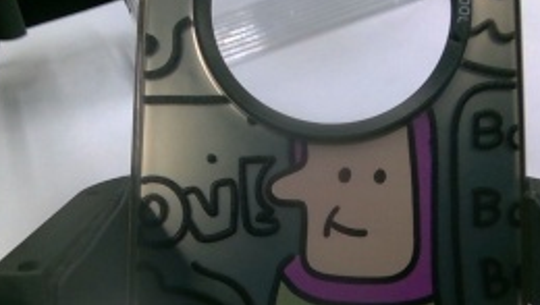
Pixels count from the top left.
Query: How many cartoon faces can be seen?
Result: One
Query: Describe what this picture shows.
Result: A close-up shows a clear, dark-tinted panel like a phone case, printed with a cartoon face in a purple hood, bold outlined letters and a large ring at the top, with dark gripper parts behind it.
Query: What's the depth of the printed phone case located at 331,235 in this frame? Report lengths in cm. A rough figure will do.
Result: Close to 7 centimetres.
Query: What's the distance to the spot at 246,104 from the camera position? Report lengths in cm. A rough figure will do.
Result: The depth is 8 centimetres.
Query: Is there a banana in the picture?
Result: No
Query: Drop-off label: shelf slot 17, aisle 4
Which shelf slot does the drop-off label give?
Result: The label gives shelf slot 17.
Query: How much farther away does the spot at 538,84 sit than the spot at 241,125? Report lengths in cm. A rough figure will do.
Result: It's 19 centimetres farther away.
Query: Which has the larger depth value, the spot at 354,135 or the spot at 244,15?
Result: the spot at 244,15
